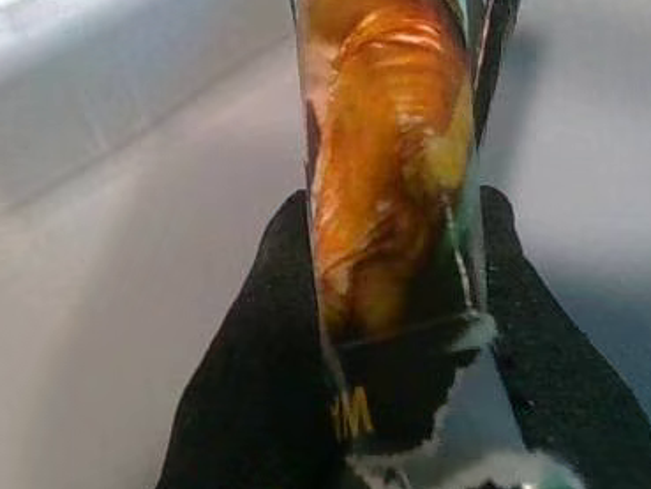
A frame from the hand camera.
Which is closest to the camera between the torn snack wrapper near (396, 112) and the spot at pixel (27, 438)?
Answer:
Should be the torn snack wrapper near (396, 112).
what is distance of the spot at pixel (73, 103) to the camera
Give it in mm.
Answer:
The camera is 146 mm from the spot at pixel (73, 103).
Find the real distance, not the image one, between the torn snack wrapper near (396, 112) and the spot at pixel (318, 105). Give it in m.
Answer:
About 0.008 m apart.
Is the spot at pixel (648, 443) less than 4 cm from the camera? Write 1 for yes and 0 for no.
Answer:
0
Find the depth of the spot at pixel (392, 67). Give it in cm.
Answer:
I'd estimate 6.1 cm.
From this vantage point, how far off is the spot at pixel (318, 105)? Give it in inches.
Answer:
Its depth is about 2.5 in.
